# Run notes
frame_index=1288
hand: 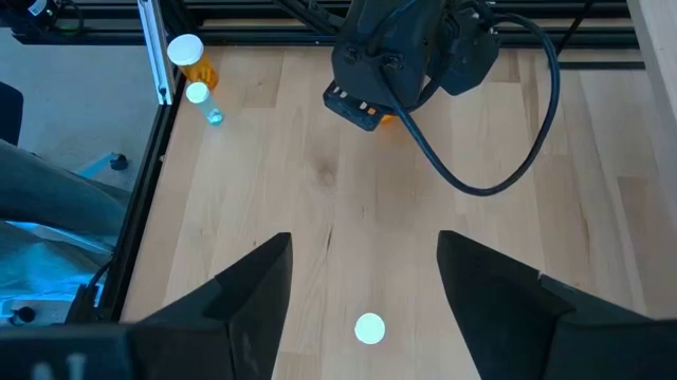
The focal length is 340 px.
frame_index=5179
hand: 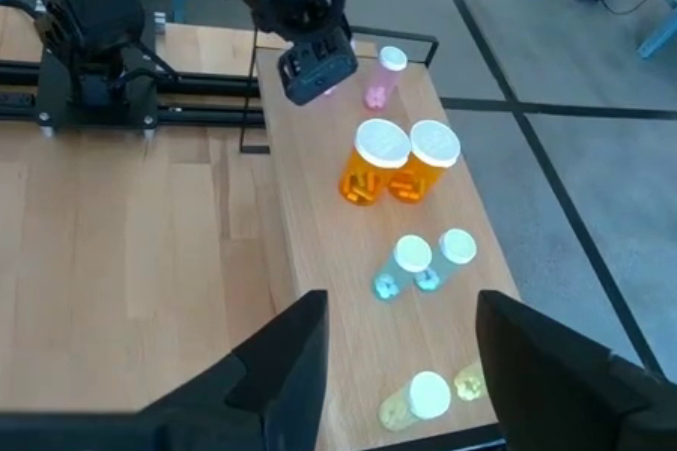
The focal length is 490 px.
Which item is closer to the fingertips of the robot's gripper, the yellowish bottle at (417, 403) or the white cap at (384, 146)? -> the yellowish bottle
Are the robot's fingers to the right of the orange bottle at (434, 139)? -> no
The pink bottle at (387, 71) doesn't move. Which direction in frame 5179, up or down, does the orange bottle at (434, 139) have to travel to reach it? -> up
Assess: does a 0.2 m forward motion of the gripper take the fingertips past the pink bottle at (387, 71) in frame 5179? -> no
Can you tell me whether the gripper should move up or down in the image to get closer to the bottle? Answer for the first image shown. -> up
